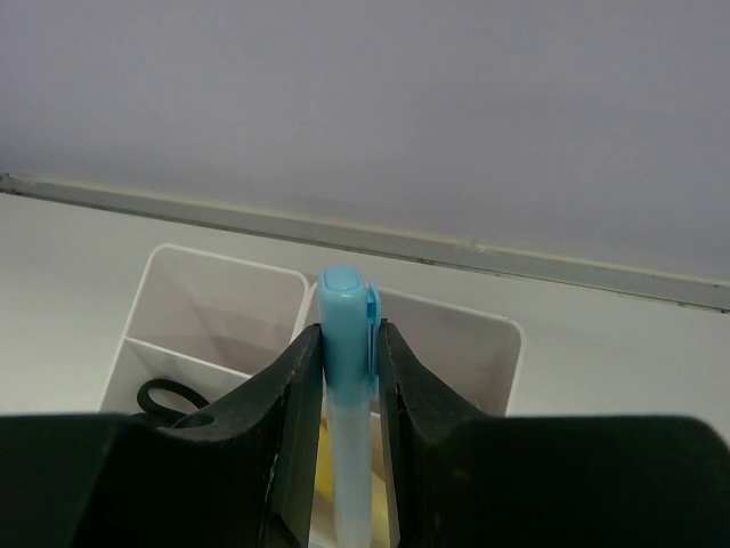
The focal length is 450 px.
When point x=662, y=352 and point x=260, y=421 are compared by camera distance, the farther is point x=662, y=352.
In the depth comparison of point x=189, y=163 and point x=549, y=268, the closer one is point x=549, y=268.
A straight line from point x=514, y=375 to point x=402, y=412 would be 0.11 m long.
